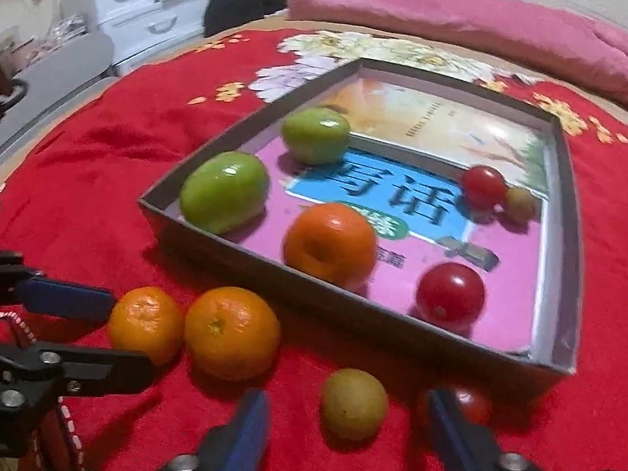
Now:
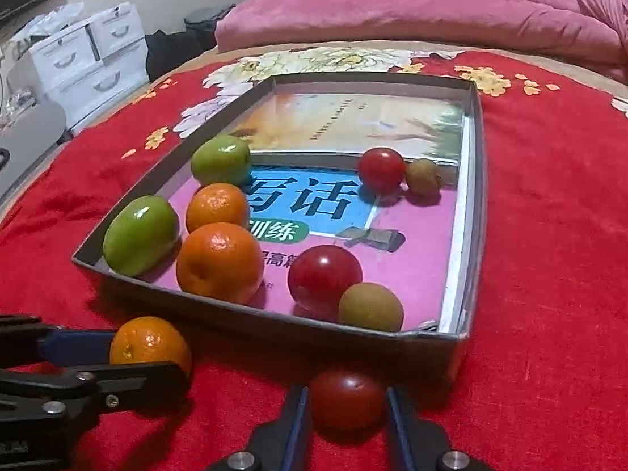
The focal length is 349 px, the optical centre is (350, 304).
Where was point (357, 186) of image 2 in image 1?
[453, 196]
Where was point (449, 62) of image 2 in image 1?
[528, 88]
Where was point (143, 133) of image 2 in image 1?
[213, 83]
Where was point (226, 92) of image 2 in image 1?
[305, 61]
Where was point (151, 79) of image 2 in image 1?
[209, 32]
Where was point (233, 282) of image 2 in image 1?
[350, 270]
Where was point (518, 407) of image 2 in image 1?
[582, 437]
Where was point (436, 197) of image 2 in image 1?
[525, 226]
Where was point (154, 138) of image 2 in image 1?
[227, 91]
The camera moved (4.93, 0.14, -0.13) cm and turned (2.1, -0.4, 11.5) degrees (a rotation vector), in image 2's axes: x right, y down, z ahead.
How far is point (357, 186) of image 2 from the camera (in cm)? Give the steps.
Match in image 1: (453, 196)
Lens distortion: too large to triangulate
Estimated depth ≈ 21.8 cm
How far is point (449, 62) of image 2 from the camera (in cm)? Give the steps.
Match in image 1: (528, 88)
Lens distortion: too large to triangulate
Estimated depth ≈ 36.6 cm
